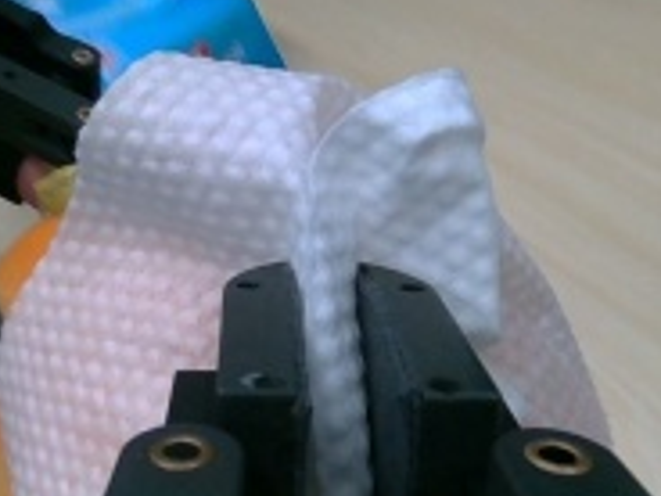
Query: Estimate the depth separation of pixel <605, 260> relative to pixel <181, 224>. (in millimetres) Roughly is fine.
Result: About 200 millimeters.
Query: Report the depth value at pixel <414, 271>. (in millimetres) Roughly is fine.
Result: About 115 millimeters.
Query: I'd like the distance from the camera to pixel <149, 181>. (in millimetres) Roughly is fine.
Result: About 116 millimeters.
